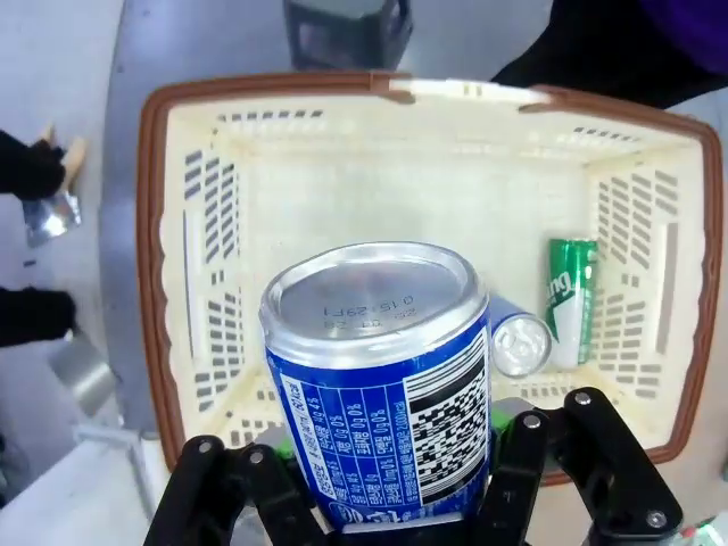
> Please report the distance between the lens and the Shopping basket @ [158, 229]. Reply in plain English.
The camera is 223mm from the Shopping basket @ [158, 229].
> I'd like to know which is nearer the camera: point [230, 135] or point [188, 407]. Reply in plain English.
The nearer one is point [188, 407].
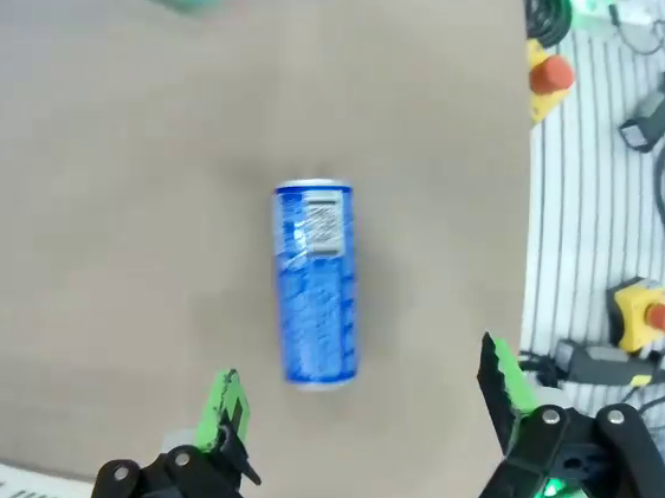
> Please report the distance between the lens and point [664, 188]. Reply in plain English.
The camera is 491mm from point [664, 188].
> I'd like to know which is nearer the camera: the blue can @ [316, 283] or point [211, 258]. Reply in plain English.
The nearer one is the blue can @ [316, 283].
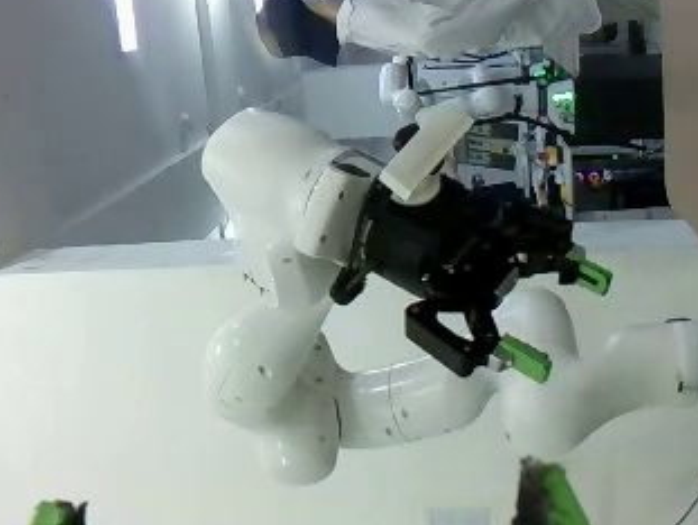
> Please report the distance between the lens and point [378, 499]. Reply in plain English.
The camera is 2274mm from point [378, 499].
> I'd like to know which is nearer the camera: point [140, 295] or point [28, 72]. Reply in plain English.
The nearer one is point [140, 295].
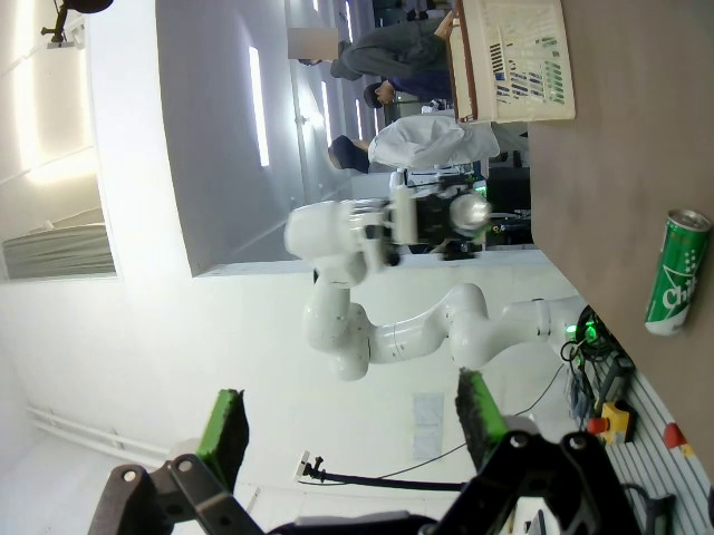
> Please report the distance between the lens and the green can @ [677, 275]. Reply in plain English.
The camera is 318mm from the green can @ [677, 275].
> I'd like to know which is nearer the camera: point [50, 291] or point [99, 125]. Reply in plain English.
The nearer one is point [99, 125].
